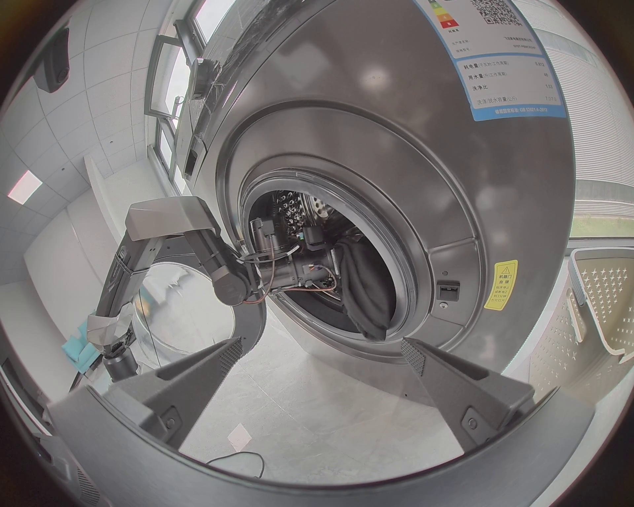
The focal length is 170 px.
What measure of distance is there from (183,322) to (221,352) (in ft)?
1.490

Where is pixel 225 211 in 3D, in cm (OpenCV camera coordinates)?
(-18.8, -8.6, 32.0)

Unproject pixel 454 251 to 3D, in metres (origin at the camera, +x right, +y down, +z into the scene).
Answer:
(0.108, -0.002, 0.113)

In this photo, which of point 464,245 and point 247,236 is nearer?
point 464,245

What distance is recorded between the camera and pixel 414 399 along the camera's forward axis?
33.2 centimetres

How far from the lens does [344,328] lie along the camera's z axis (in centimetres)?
33.1

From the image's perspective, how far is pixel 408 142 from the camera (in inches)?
3.52

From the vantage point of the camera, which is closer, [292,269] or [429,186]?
[429,186]

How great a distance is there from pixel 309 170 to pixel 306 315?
1.036 ft

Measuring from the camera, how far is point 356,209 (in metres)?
0.145

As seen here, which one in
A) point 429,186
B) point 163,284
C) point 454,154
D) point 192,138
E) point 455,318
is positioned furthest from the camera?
point 163,284

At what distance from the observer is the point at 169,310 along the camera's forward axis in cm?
35.0

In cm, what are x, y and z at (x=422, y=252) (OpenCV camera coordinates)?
(9.1, -0.1, 13.5)

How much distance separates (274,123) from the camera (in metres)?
0.137

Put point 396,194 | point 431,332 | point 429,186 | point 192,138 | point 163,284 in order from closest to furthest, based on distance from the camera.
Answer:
point 429,186, point 396,194, point 431,332, point 192,138, point 163,284

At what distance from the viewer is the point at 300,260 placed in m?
0.257

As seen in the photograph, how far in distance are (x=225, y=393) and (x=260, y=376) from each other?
0.670 feet

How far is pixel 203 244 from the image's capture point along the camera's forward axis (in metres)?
0.227

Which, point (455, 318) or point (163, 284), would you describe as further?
point (163, 284)

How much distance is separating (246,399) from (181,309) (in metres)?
0.487

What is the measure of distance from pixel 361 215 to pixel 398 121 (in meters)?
0.079

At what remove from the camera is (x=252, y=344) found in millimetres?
438

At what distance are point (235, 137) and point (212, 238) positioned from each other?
0.482 feet
